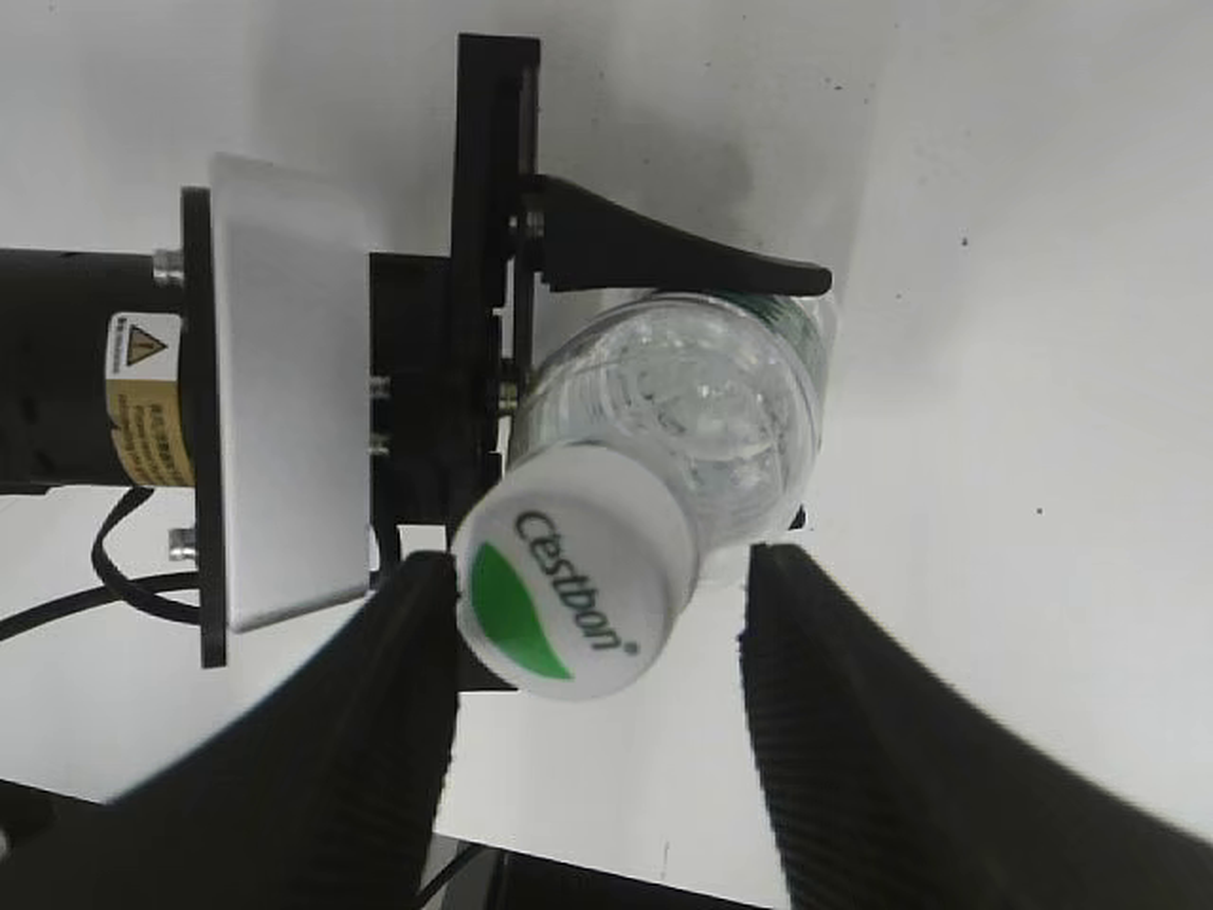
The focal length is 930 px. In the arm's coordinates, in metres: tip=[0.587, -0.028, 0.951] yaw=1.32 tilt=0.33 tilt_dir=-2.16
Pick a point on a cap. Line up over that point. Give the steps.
Cap: pixel (573, 590)
Spot straight below the gripper: (602, 614)
Error right in the image: about -0.002 m
Error up in the image: about 0.007 m
Image right, in the arm's axes = (cos(yaw), sin(yaw)) = (cos(1.32), sin(1.32)) = (0.248, 0.969)
Image up, in the arm's axes = (-sin(yaw), cos(yaw)) = (-0.969, 0.248)
Move = error right * image right + error up * image up = -0.002 * (0.248, 0.969) + 0.007 * (-0.969, 0.248) = (-0.007, 0.000) m
Target = tip + move = (0.587, -0.028) + (-0.007, 0.000) = (0.580, -0.028) m
Distance to move = sqrt((-0.007)^2 + 0.000^2) = 0.007 m
Lined up before moving (within 0.02 m)? 0.007 < 0.02, so yes
